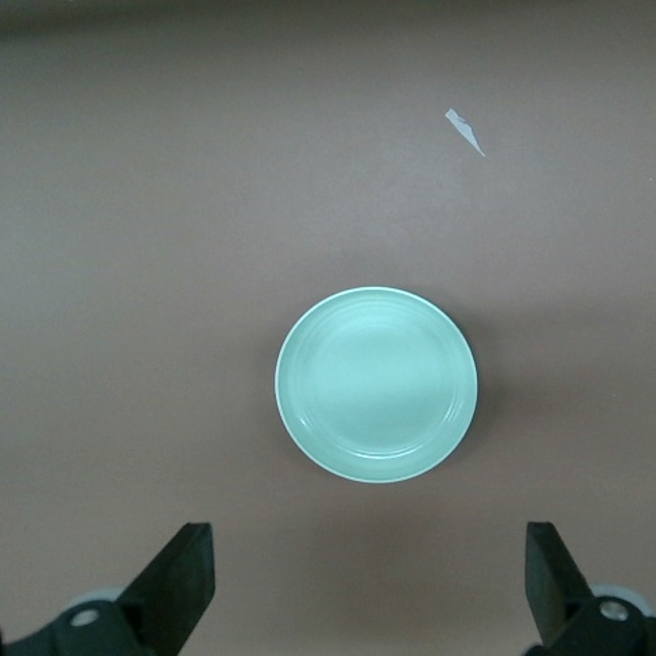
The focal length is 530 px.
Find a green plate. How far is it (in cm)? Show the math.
Pixel: (375, 368)
Edge pixels: (275, 384), (476, 384)
Size in the image = 476 - 275 = 201 px
True size ≈ 19.7 cm
Depth = focal length * true size / size in the image = 530 * 19.7 / 201 = 51.9 cm
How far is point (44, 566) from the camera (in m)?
0.59
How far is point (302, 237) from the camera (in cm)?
52.3
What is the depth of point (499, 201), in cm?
51.0
